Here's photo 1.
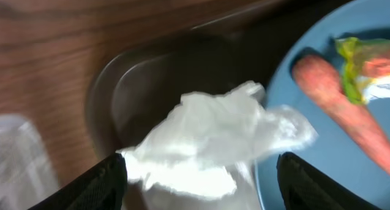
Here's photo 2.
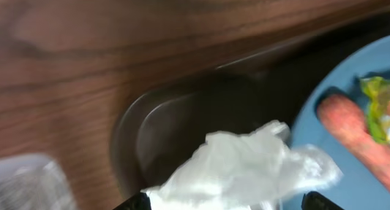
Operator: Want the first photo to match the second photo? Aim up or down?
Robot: Up.
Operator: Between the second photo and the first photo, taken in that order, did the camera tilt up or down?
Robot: Down.
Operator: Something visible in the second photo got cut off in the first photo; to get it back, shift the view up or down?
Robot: Up.
